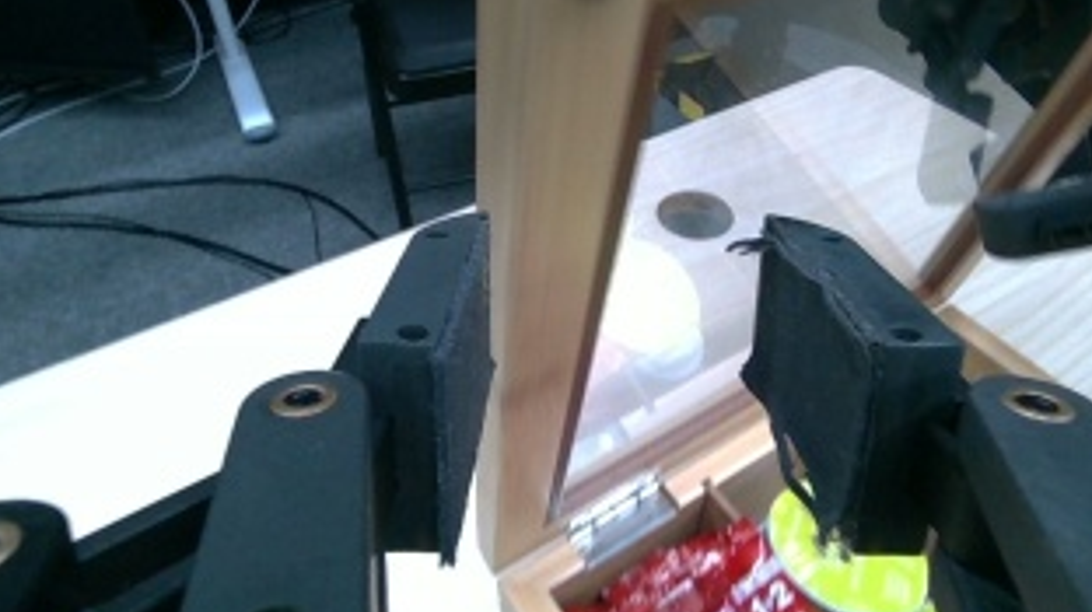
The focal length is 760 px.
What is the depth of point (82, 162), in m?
1.62
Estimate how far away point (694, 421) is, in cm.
26.6
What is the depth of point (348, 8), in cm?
218.5
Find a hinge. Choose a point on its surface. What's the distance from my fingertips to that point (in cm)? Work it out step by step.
Where the fingertips would meet: pixel (628, 292), depth ≈ 11.4 cm
Hinge: pixel (631, 512), depth ≈ 26.3 cm
Forward = object depth - fingertip depth = 26.3 - 11.4 = 14.9 cm
Right of the fingertips ≈ 1.4 cm
Down from the fingertips ≈ 8.6 cm
Total distance = sqrt(forward^2 + right^2 + down^2) = sqrt(14.9^2 + 1.4^2 + 8.6^2) = 17.3 cm
